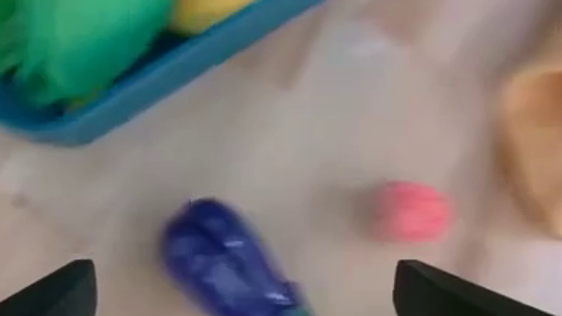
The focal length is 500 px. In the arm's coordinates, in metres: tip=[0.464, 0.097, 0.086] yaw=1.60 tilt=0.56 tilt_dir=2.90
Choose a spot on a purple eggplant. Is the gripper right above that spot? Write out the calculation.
Purple eggplant: at (234, 283)
Spot straight below the gripper: (213, 282)
Offset right in the image ≈ 0.007 m
Offset up in the image ≈ 0.000 m
Image right, in the arm's axes = (cos(yaw), sin(yaw)) = (cos(1.60), sin(1.60)) = (-0.029, 1.000)
Image up, in the arm's axes = (-sin(yaw), cos(yaw)) = (-1.000, -0.029)
Move = offset right × image right + offset up × image up = 0.007 × (-0.029, 1.000) + 0.000 × (-1.000, -0.029) = (0.000, 0.007) m
Goal = tip + move = (0.464, 0.097) + (0.000, 0.007) = (0.464, 0.104) m
Length of the move = √(0.000² + 0.007²) = 0.007 m
Lined up (within 0.02 m)? 0.007 < 0.02, so yes
